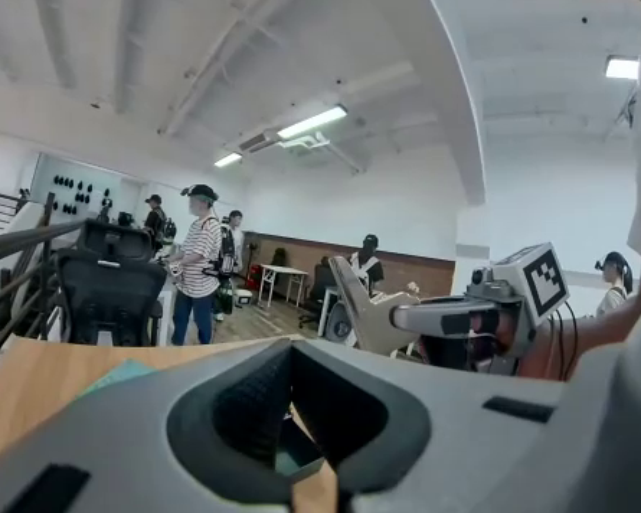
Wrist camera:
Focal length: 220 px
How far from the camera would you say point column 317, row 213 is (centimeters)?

427.3 centimeters.

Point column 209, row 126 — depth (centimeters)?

375.7 centimeters.

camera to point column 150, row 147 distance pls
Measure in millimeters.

3967 millimeters.

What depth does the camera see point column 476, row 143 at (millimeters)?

1302 millimeters.

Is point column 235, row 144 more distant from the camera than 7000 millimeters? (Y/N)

N.

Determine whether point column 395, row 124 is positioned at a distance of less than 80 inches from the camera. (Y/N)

N.

